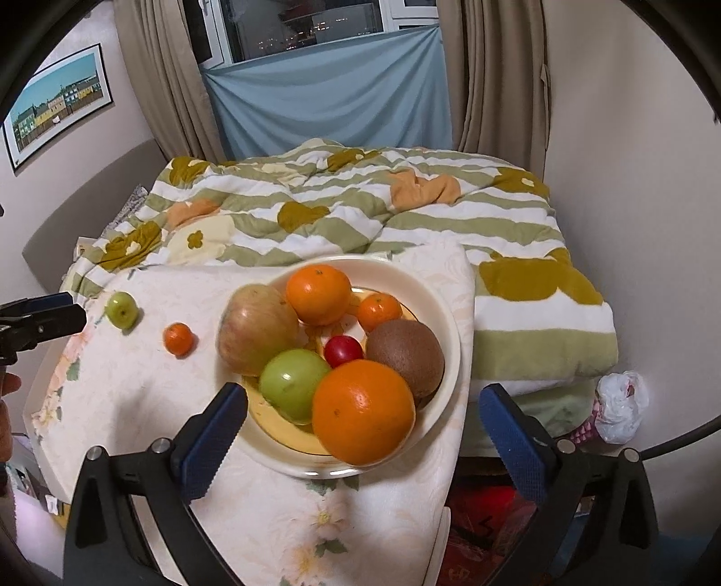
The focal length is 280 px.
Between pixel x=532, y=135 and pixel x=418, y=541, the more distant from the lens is pixel x=532, y=135.
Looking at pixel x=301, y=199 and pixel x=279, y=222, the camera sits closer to pixel x=279, y=222.
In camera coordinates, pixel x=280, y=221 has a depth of 712 mm.
